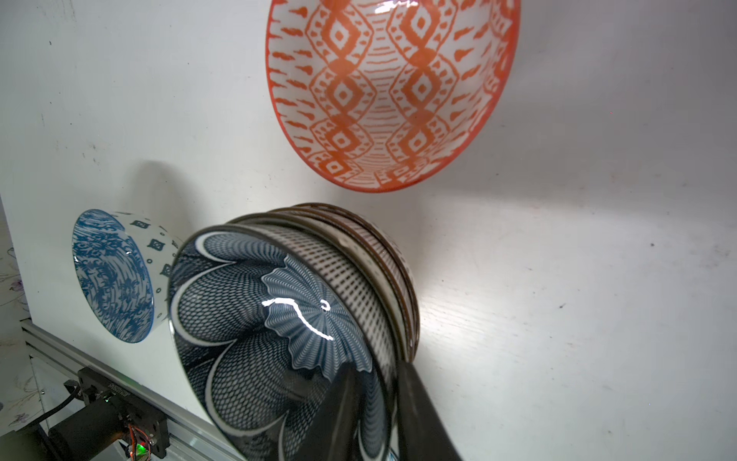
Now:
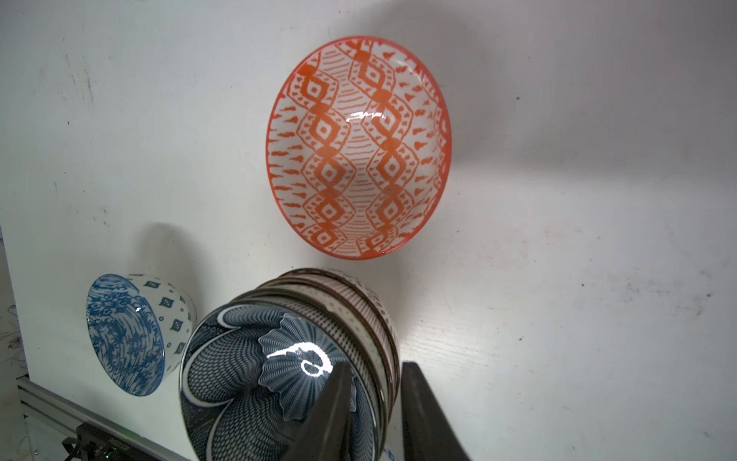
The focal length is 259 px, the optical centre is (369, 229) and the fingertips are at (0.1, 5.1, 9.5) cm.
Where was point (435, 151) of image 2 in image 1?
[486, 53]
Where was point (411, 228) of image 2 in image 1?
[451, 149]
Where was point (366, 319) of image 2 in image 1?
[385, 263]
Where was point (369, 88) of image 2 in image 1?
out of view
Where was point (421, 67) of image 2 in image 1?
out of view
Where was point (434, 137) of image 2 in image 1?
[487, 32]
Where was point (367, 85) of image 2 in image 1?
out of view
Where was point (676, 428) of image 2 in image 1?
out of view
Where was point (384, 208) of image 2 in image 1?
[409, 140]
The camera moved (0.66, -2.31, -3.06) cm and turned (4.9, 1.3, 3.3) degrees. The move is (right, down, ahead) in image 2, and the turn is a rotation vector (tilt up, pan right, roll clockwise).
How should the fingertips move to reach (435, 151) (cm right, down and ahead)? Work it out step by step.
Same point in image 1: (486, 53)
Lens distortion: small
With the camera's turn undone = (486, 53) rotated by (-4.9, -1.3, -3.3) degrees = (464, 79)
Shift in y = 79 - 151 = -72 px
Pixels from centre = 79 - 229 = -150 px
Depth = (focal length * move down - pixels from centre * move ahead) / shift = (259 * (-2.31) - (-150) * (-3.06)) / (-72) = (-598.29 - 459) / (-72) = -1057.29 / (-72) = 14.7 cm
Right of the camera ~ 3.8 cm
Down from the camera ~ -4.1 cm
From the fingertips = (right, down, depth) - fingertips = (3.8, -4.1, 14.7) - (0.1, 5.1, 9.5) = (3.7, -9.2, 5.2) cm
If I closed now, would that point be between the fingertips? no
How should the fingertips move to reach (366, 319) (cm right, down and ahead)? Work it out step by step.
Same point in image 1: (385, 263)
Lens distortion: small, but non-square pixels can throw off triangulation
Estimated depth ~ 13.5 cm
Right of the camera ~ -0.1 cm
Down from the camera ~ 4.4 cm
From the fingertips = (right, down, depth) - fingertips = (-0.1, 4.4, 13.5) - (0.1, 5.1, 9.5) = (-0.2, -0.7, 4.0) cm
If I closed now, would that point be between the fingertips? no
